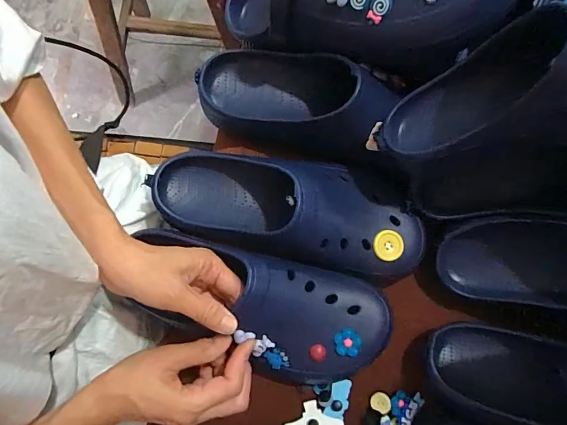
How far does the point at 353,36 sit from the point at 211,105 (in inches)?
6.32

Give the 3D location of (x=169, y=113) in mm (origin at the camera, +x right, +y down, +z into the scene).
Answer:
(-341, -296, 1196)

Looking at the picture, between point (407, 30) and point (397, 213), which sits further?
point (397, 213)

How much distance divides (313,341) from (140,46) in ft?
3.551

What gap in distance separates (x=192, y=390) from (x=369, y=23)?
1.140 ft

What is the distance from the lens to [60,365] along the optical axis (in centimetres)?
37.2

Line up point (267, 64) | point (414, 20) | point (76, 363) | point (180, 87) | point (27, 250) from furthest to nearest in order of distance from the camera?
point (180, 87) > point (267, 64) > point (76, 363) > point (414, 20) > point (27, 250)

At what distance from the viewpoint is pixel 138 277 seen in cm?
31.2

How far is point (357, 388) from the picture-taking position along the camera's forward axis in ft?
1.375

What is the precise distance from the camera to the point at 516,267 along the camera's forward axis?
1.343 feet

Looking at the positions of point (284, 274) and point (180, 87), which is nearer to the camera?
point (284, 274)

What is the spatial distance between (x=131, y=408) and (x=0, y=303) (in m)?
0.135

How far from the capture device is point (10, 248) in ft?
0.744

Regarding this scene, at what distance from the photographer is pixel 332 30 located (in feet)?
1.228

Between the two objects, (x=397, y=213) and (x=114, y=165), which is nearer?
(x=397, y=213)

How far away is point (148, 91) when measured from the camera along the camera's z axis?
3.905 ft

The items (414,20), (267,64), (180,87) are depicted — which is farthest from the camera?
(180,87)

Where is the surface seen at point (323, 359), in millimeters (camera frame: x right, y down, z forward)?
(37, 135, 368)

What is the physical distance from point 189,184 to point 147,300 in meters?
0.145

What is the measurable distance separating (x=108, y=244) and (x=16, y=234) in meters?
0.087

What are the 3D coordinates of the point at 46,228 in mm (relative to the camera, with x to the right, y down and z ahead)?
(-152, 11, 256)

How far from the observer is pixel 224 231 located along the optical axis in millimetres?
390

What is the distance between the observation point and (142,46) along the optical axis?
45.40 inches
